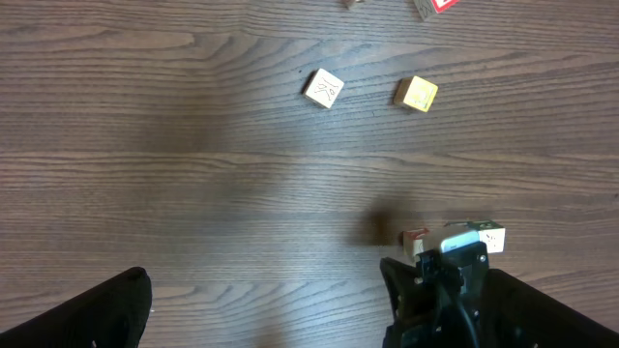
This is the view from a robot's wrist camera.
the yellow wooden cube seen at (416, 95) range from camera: 13 inches.
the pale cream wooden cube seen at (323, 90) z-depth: 12 inches.
